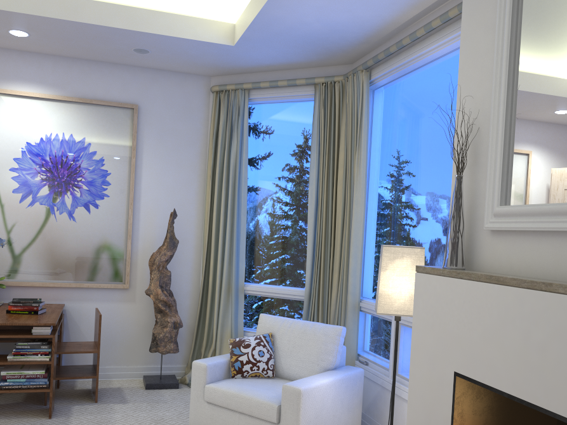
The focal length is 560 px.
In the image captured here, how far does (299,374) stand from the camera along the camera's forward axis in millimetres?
3283

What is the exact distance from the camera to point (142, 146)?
4.52 metres

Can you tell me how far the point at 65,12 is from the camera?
11.7 ft

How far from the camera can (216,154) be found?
4615mm

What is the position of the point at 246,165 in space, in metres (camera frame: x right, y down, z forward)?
(-0.29, -0.37, 4.49)

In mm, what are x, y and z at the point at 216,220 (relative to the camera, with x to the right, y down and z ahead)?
(-541, 65, 4514)

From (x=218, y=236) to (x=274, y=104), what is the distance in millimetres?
1148

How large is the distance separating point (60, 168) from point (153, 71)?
3.49ft

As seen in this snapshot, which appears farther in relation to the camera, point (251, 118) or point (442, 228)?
point (251, 118)

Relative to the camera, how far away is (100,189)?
440 cm

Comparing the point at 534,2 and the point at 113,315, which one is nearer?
the point at 534,2

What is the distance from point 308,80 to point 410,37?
1132mm

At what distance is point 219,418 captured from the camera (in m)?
3.12

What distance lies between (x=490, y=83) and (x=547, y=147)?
0.41 metres

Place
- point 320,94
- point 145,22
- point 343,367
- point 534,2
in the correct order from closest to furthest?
point 534,2, point 343,367, point 145,22, point 320,94

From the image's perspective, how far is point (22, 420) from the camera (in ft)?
11.0

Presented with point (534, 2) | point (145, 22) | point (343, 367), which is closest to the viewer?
point (534, 2)

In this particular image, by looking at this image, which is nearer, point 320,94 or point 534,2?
point 534,2

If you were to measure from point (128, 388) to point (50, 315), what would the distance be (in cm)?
88

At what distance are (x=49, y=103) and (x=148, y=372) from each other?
2235 mm

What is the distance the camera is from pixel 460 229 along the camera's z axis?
205 cm

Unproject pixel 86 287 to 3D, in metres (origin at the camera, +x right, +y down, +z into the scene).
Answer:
(-1.54, 0.58, 4.33)

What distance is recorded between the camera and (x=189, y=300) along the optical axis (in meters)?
4.60
